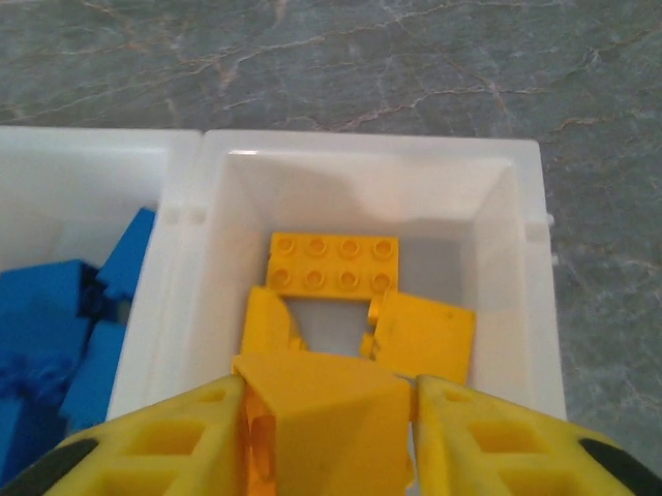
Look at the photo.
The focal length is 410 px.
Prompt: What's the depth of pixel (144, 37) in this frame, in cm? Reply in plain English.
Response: Looking through the camera, pixel (144, 37) is about 27.7 centimeters away.

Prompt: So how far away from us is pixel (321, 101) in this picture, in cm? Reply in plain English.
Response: The range from the camera to pixel (321, 101) is 24.7 centimeters.

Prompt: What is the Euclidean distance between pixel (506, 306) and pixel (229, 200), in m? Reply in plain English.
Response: As the crow flies, pixel (506, 306) to pixel (229, 200) is 0.104 meters.

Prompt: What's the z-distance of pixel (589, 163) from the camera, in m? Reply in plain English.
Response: From where the picture was taken, pixel (589, 163) is about 0.221 meters away.

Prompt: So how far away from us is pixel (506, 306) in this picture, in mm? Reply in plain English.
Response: From the viewpoint of this photo, pixel (506, 306) is 136 millimeters away.

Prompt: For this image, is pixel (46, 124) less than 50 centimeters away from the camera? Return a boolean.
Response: true

